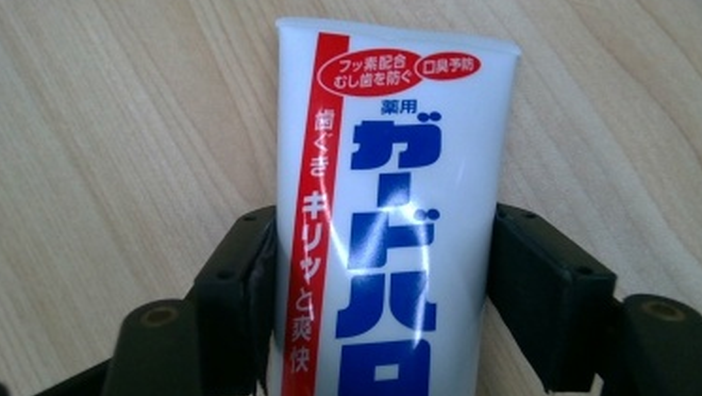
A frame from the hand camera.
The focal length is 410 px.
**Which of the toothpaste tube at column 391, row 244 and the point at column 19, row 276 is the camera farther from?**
The point at column 19, row 276 is further.

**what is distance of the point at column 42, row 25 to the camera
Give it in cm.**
The depth is 11.2 cm.

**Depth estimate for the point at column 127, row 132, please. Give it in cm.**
The point at column 127, row 132 sits about 11.1 cm away.

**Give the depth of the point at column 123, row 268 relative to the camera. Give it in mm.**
I'd say 109 mm.

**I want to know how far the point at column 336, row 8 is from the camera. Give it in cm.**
I'd say 11.2 cm.

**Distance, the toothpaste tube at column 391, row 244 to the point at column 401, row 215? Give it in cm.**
0.5 cm or so.

